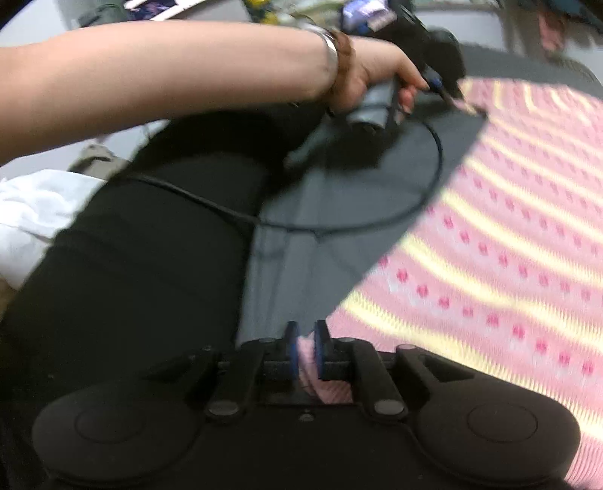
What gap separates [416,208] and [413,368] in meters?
0.19

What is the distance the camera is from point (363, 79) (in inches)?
8.76

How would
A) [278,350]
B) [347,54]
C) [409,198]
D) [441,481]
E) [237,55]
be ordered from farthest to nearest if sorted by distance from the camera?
[409,198]
[347,54]
[237,55]
[278,350]
[441,481]

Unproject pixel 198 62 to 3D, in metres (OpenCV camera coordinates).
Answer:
(-0.074, -0.133, 0.146)

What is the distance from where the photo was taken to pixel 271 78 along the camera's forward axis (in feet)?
0.59

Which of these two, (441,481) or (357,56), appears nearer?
(441,481)

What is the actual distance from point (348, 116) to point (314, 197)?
0.297 ft

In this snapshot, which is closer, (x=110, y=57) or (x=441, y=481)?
(x=441, y=481)

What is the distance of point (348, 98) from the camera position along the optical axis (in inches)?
8.74

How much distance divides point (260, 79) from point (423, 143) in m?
0.21

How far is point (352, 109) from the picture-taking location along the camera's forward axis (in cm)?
23.4

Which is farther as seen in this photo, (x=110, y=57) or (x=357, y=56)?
(x=357, y=56)

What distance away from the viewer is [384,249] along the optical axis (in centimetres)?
21.7

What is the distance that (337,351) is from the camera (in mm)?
100

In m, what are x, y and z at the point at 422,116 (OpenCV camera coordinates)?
(0.163, -0.201, 0.337)

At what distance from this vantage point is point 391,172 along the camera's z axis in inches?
10.92

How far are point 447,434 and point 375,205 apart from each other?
229 mm

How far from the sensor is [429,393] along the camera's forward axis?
0.198ft

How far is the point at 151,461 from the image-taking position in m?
0.04

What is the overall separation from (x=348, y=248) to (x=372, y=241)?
0.068 feet

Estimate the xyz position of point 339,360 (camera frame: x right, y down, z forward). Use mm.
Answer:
(11, 35, 94)

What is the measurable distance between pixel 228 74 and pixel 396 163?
197 millimetres

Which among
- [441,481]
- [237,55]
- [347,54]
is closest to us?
[441,481]
